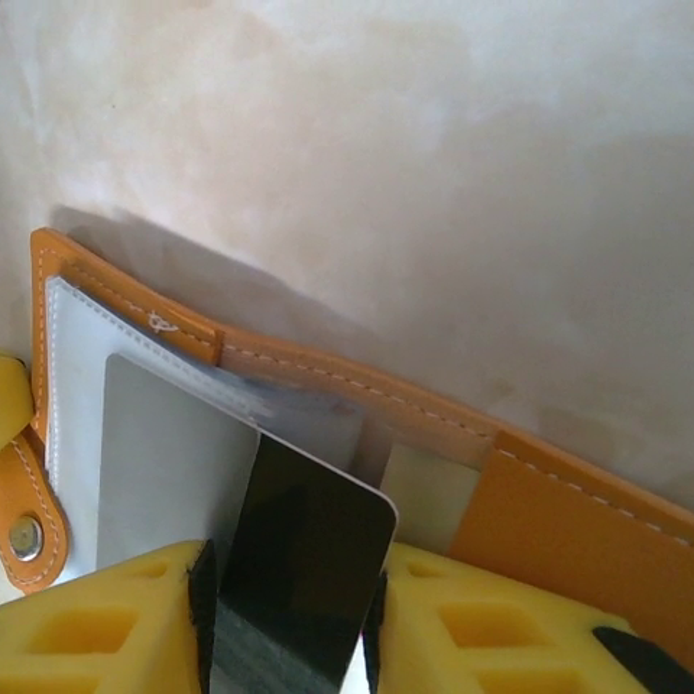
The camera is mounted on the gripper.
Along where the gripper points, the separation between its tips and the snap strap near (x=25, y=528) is 0.036 metres.
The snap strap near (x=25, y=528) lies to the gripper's left.
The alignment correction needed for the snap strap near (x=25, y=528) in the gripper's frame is 0.063 metres left and 0.025 metres down.
